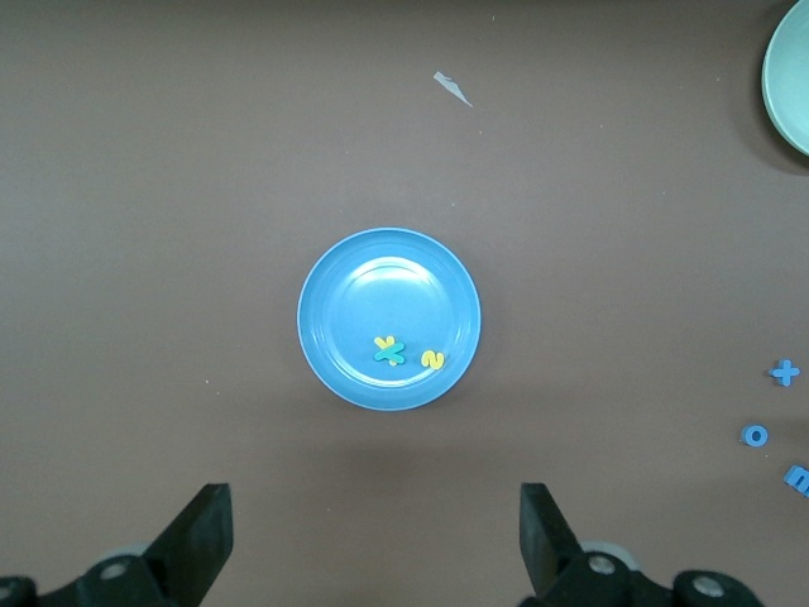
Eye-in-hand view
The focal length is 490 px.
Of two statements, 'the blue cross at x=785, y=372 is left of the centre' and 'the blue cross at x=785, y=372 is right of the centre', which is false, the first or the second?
the first
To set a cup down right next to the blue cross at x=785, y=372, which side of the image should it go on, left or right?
right
